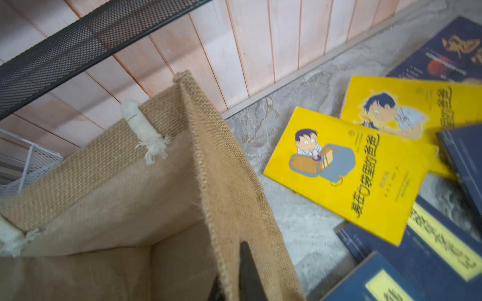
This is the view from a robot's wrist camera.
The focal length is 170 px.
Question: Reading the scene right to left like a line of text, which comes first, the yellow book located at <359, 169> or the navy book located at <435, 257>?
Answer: The navy book

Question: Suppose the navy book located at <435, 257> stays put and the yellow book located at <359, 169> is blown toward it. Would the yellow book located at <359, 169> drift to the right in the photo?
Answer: Yes

